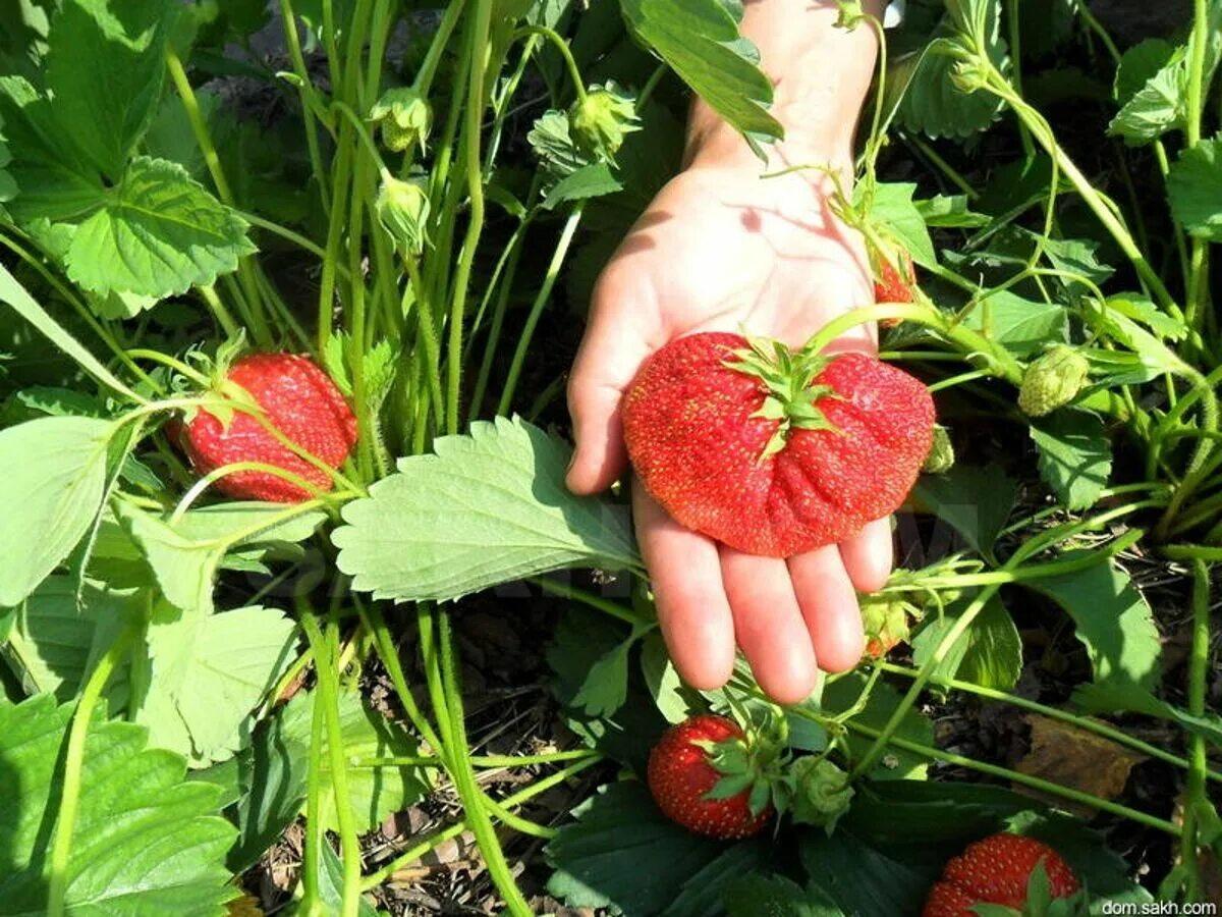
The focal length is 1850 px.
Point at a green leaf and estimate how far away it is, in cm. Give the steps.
Location: (477, 518)
Opposite edges: (332, 539), (625, 513)
Span in pixels = √((625 − 332)² + (539 − 513)²) = 294 px
True span ≈ 9.6 cm
Distance from the camera = focal length × true span ÷ span in pixels = 1850 × 9.6 ÷ 294 = 60.4 cm
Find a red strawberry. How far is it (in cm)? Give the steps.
Location: (775, 440)
Opposite edges: (623, 426), (927, 452)
Span in pixels = √((927 − 623)² + (452 − 426)²) = 305 px
True span ≈ 9.4 cm
Distance from the camera = focal length × true span ÷ span in pixels = 1850 × 9.4 ÷ 305 = 57.0 cm
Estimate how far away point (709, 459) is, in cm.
56.8
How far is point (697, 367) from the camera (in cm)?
57.6
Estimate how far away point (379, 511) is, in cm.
59.7
